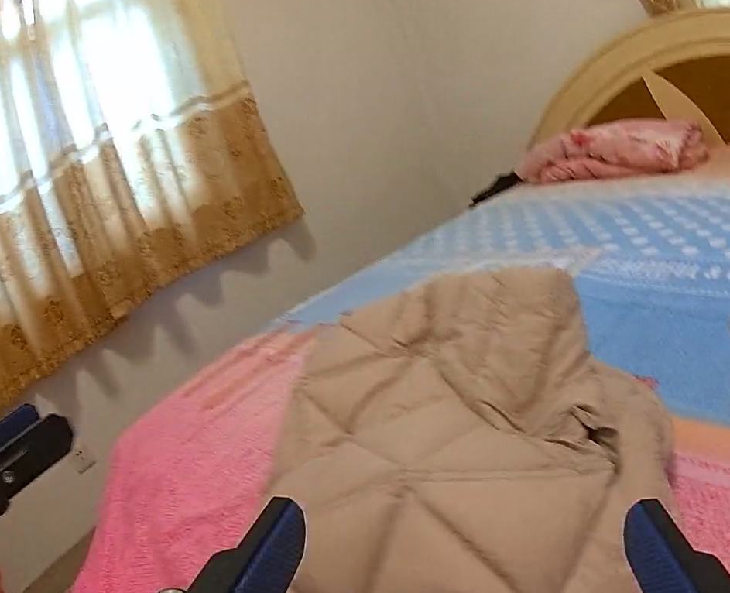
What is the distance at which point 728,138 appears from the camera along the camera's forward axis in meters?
1.325

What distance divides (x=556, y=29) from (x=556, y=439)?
6.566 ft

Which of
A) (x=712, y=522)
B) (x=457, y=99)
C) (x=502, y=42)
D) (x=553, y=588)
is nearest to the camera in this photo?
(x=553, y=588)

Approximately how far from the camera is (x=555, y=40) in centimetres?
173.0

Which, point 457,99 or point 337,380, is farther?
point 457,99

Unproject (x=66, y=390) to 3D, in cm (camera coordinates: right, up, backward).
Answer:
(-105.0, -26.4, -139.2)

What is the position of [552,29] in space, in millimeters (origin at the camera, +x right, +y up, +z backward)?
(721, 1187, -1714)

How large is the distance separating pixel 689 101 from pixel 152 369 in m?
2.192

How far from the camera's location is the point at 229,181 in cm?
171.8

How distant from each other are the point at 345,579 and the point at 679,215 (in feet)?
3.567

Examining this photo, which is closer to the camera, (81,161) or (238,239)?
(81,161)

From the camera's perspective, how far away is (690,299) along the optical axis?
0.622 meters

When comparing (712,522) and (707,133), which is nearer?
(712,522)

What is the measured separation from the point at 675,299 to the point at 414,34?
2101mm

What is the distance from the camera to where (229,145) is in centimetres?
171.4

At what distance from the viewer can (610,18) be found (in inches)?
59.52

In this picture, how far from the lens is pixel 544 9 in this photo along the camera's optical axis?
1692mm

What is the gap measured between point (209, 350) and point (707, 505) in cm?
167.9

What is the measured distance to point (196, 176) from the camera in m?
1.650

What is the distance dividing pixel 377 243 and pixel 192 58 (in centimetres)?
118.7

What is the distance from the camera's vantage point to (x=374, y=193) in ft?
7.185

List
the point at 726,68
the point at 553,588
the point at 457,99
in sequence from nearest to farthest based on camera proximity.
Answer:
the point at 553,588 → the point at 726,68 → the point at 457,99

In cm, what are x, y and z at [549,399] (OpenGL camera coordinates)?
(13.2, -7.3, -32.0)
